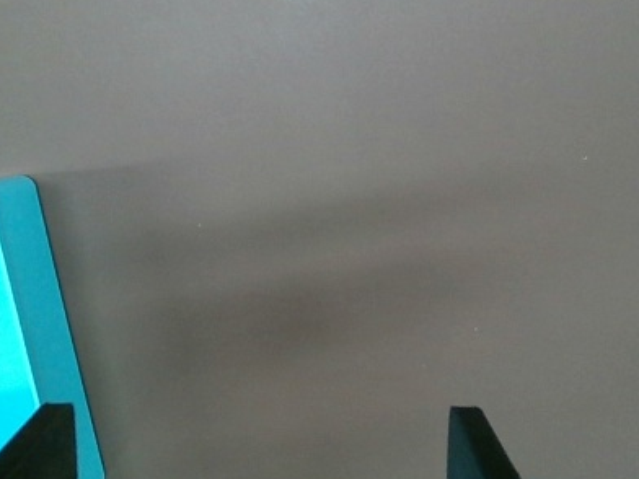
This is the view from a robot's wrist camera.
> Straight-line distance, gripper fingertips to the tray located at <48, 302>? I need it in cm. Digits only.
42.3
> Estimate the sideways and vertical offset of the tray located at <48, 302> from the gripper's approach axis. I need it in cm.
left: 20.7; down: 7.5
